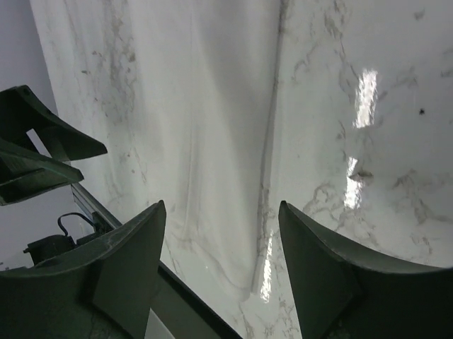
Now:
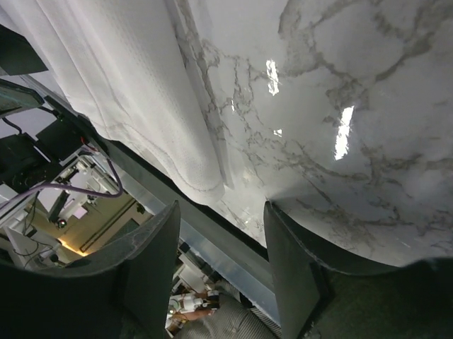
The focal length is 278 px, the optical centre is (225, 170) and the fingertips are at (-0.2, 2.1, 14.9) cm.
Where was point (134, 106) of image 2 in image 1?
[207, 228]
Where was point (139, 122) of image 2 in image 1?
[204, 239]
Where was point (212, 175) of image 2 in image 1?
[249, 279]
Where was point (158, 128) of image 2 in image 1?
[227, 243]
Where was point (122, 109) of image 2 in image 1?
[196, 230]
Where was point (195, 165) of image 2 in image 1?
[243, 267]
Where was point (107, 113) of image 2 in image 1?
[189, 231]
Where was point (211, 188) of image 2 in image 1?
[244, 287]
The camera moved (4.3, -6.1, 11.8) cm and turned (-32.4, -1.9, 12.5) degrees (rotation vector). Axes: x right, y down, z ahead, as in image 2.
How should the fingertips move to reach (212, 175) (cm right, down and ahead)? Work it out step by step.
Match in image 1: (249, 279)
Lens distortion: small
With the camera's turn undone = (249, 279) rotated by (32.4, 1.9, -12.5) degrees = (262, 109)
Shift in y = 109 − 175 = -66 px
Pixels from centre = 109 − 170 = -61 px
Depth = (focal length × move down − pixels from centre × move ahead) ÷ shift = (278 × (-6.1) − (-61) × 11.8) ÷ (-66) = (-1695.8 − (-719.8)) ÷ (-66) = -976 ÷ (-66) = 14.8 cm
Right of the camera = (x − centre x) × depth ÷ focal length = (212 − 225) × 14.8 ÷ 278 = -0.7 cm
Down from the camera = (y − centre y) × depth ÷ focal length = (175 − 170) × 14.8 ÷ 278 = 0.3 cm
From the fingertips = (right, down, depth) − fingertips = (-0.7, 0.3, 14.8) − (-0.2, 2.1, 14.9) = (-0.5, -1.8, -0.1) cm
Between the fingers? maybe
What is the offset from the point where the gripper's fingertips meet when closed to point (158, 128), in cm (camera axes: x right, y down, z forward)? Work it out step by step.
Match in image 1: (227, 243)
Lens distortion: small
With the camera's turn undone = (227, 243) rotated by (32.4, 1.9, -12.5) degrees = (235, 79)
Shift in x = 235 − 158 = 77 px
Pixels from centre = 235 − 225 = 10 px
Depth = (focal length × move right − pixels from centre × move ahead) ÷ shift = (278 × 4.3 − 10 × 11.8) ÷ 77 = (1195.4 − 118) ÷ 77 = 1077.4 ÷ 77 = 14.0 cm
Right of the camera = (x − centre x) × depth ÷ focal length = (158 − 225) × 14.0 ÷ 278 = -3.4 cm
Down from the camera = (y − centre y) × depth ÷ focal length = (128 − 170) × 14.0 ÷ 278 = -2.1 cm
From the fingertips = (right, down, depth) − fingertips = (-3.4, -2.1, 14.0) − (-0.2, 2.1, 14.9) = (-3.2, -4.2, -0.9) cm
Between the fingers? no
